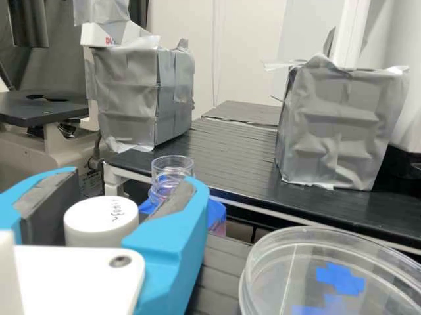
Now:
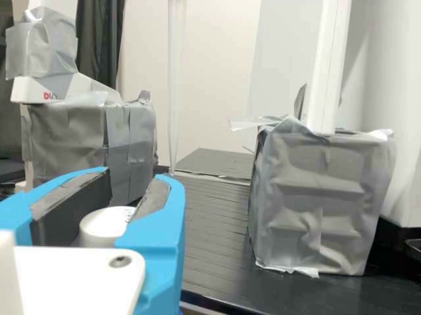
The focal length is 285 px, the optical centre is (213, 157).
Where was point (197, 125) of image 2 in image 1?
[223, 81]
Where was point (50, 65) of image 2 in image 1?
[111, 12]
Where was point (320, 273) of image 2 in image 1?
[334, 187]
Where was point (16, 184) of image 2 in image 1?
[81, 119]
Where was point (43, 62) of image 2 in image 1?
[105, 9]
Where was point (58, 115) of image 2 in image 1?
[118, 58]
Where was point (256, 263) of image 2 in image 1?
[282, 179]
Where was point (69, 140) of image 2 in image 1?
[128, 79]
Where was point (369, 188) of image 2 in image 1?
[382, 116]
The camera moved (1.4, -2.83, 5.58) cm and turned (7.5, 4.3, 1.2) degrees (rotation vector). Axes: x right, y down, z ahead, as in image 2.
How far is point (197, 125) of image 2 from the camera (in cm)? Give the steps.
In image 1: (223, 81)
Lens distortion: small
Corrected for the turn = (223, 81) rotated by (-7.5, -4.3, -1.2) degrees = (200, 120)
Parallax in y = 120 - 125 = -5 px, too small to triangulate
Depth ≈ 120.0 cm
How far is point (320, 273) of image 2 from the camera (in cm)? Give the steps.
In image 1: (334, 187)
Lens distortion: small
Corrected for the turn = (334, 187) rotated by (-7.5, -4.3, -1.2) degrees = (313, 222)
Parallax in y = 222 - 273 = -51 px
Pixels from centre = 222 - 157 = 65 px
Depth = (focal length · move down - pixels from centre · move ahead) / parallax = (285 · (-2.83) - 65 · 5.58) / (-51) = (-806.55 - 362.7) / (-51) = -1169.25 / (-51) = 22.9 cm
